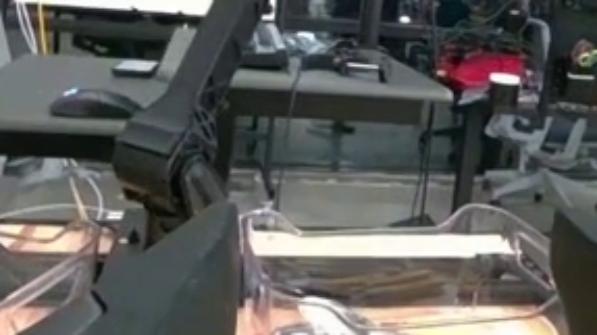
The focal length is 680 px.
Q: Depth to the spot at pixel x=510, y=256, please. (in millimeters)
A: 711 mm.
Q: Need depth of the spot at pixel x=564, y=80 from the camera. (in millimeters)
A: 2204 mm.
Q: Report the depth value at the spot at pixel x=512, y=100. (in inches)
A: 92.2 in.
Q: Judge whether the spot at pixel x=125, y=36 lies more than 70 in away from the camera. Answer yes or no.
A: Yes.
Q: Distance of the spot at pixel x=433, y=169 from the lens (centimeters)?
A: 360.2 cm.
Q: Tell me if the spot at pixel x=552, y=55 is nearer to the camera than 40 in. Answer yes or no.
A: No.
